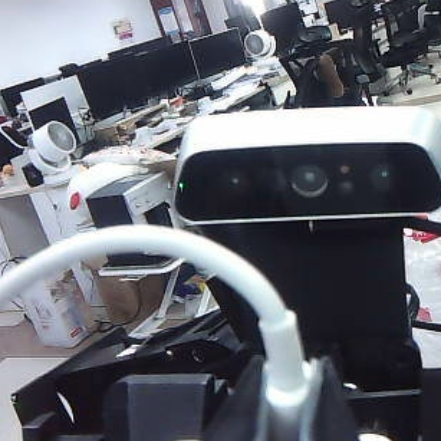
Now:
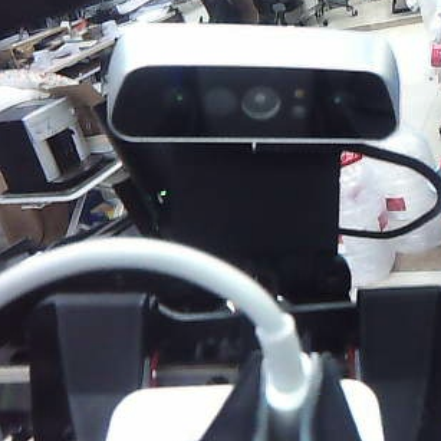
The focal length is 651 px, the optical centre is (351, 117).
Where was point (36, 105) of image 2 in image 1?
[136, 180]
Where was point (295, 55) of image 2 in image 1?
moved
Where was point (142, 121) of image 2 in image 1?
moved
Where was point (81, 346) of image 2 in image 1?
moved
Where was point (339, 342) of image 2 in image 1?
moved
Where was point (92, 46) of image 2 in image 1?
[188, 122]
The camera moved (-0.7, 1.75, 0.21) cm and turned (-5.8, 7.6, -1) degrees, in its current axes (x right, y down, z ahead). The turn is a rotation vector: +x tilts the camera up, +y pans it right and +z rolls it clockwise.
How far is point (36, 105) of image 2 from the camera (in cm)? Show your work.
Same point in image 1: (136, 180)
Lens distortion: small
Without the rotation = (136, 180) rotated by (5.8, -7.6, 1) degrees = (36, 111)
Shift in y = 111 - 105 = 6 px, too small to triangulate
Depth by eye: about 244.8 cm
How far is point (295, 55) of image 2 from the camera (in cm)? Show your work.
Same point in image 1: it moved, so can't triangulate
Depth by eye: about 16.8 cm
